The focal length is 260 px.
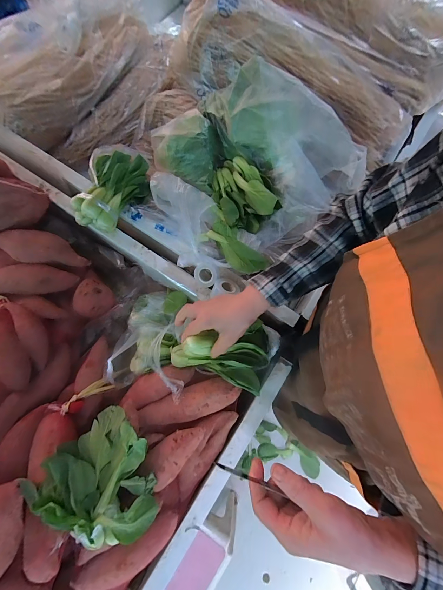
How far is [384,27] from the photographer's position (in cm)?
55.3

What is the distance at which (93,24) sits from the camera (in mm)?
678

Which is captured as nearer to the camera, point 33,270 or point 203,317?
point 203,317

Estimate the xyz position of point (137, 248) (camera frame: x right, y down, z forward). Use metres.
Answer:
(-0.181, -0.100, 0.556)

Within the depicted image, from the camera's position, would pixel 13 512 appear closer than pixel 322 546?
No

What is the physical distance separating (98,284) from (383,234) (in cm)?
52.9

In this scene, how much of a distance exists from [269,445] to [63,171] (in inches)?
51.81

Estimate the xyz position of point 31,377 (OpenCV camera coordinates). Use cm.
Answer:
(-35.6, 15.5, 48.2)

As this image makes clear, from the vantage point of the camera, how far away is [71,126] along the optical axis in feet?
2.310

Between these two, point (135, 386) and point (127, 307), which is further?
point (127, 307)

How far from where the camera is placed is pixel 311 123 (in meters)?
0.498

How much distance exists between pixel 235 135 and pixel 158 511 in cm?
69.9

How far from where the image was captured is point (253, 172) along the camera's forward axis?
0.530m

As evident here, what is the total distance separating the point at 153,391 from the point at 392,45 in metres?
0.873

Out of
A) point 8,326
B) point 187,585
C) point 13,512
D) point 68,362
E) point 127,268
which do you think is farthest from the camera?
point 187,585

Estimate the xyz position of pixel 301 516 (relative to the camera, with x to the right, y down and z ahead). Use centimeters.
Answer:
(8.2, 22.9, 26.6)

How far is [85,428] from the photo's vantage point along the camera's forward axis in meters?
0.465

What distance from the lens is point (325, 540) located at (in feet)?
0.816

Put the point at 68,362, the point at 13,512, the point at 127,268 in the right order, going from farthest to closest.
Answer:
the point at 127,268 > the point at 68,362 > the point at 13,512

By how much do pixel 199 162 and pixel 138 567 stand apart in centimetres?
72.4

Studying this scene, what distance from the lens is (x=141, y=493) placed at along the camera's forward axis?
39.0 cm

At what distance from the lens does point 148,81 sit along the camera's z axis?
0.770 m

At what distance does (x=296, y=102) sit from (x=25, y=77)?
0.657 meters
